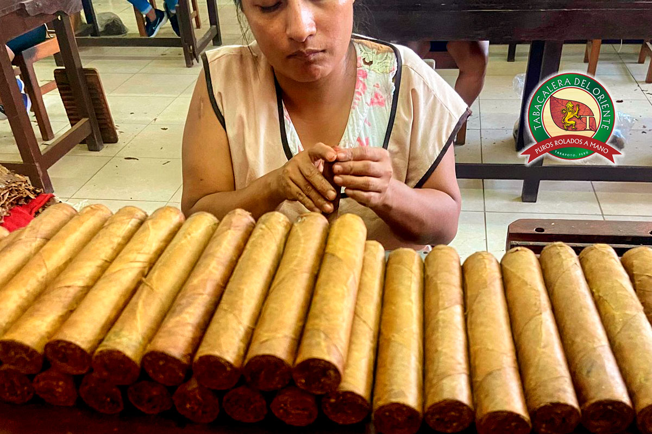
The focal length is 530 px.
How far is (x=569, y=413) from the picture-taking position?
0.70 metres

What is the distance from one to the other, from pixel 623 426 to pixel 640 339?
0.13 meters

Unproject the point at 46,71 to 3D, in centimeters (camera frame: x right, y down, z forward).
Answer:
(-266, -138, 503)

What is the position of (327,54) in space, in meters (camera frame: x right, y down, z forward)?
(0.00, -0.35, 1.12)

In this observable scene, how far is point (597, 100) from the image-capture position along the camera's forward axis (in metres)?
2.17

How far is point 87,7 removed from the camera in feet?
17.7

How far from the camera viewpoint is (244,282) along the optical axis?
836 millimetres

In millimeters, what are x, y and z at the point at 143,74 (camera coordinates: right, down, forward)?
(-1689, -1317, 4879)

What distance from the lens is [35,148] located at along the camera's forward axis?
117 inches

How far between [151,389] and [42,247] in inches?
15.8

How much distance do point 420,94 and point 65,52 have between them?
2742mm

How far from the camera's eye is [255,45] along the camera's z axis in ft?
4.61

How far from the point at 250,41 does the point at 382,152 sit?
657mm

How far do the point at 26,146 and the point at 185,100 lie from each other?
158 centimetres

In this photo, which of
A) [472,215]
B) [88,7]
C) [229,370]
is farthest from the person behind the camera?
[88,7]

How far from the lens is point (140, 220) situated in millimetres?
1070

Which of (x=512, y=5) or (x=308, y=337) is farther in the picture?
(x=512, y=5)

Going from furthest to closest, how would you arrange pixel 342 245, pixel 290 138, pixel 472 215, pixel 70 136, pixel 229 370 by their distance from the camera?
1. pixel 70 136
2. pixel 472 215
3. pixel 290 138
4. pixel 342 245
5. pixel 229 370

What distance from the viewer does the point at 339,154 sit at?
1009 millimetres

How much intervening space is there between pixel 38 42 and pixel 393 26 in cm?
244

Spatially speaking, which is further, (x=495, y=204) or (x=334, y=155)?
(x=495, y=204)

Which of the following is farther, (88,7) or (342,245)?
(88,7)

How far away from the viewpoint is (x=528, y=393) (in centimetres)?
73
